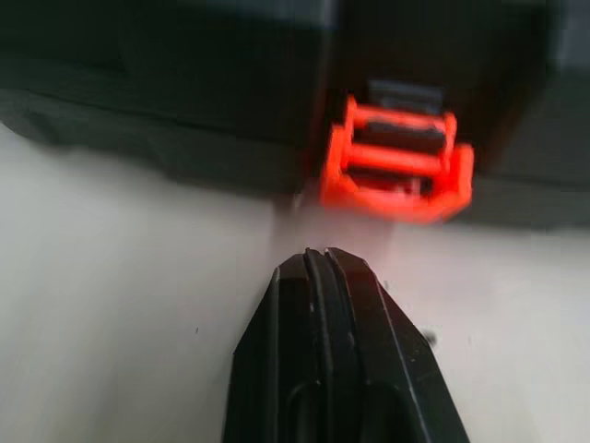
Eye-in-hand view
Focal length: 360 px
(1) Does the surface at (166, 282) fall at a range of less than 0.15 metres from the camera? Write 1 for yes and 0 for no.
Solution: 1
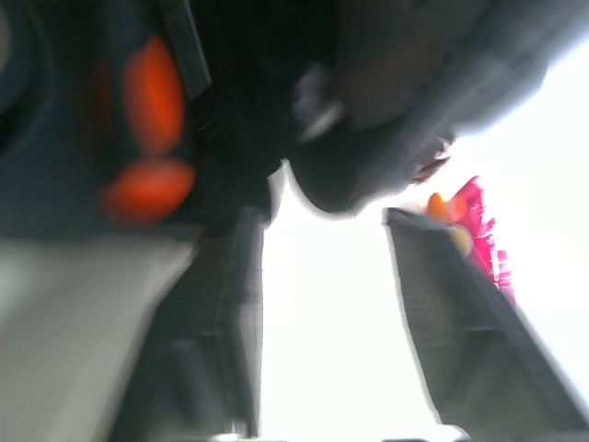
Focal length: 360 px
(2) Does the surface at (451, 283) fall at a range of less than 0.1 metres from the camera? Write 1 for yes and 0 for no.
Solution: 1
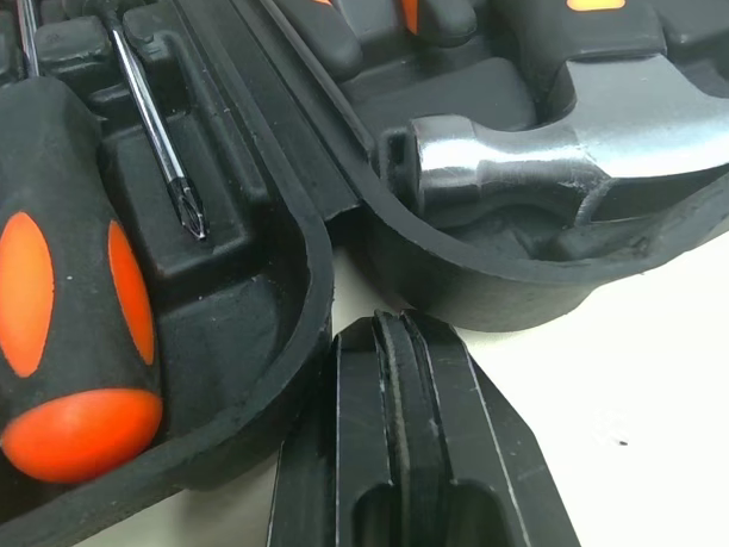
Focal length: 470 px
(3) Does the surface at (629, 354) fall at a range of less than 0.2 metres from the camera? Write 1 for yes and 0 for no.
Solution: 1
